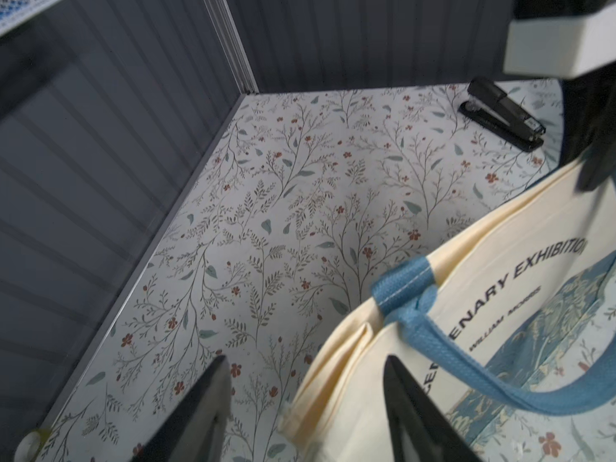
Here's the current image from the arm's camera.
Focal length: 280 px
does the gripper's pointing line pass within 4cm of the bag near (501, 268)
No.
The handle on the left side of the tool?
No.
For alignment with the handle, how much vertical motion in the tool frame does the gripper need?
0.3cm up in the wrist view.
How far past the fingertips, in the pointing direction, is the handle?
About 2.6cm along the axis.
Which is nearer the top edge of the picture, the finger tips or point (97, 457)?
The finger tips are nearer the top of the picture than point (97, 457).
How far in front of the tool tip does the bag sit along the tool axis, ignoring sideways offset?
6.2cm from the fingertips.
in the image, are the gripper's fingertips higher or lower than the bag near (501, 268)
In the image, the gripper's fingertips appear lower than the bag near (501, 268).
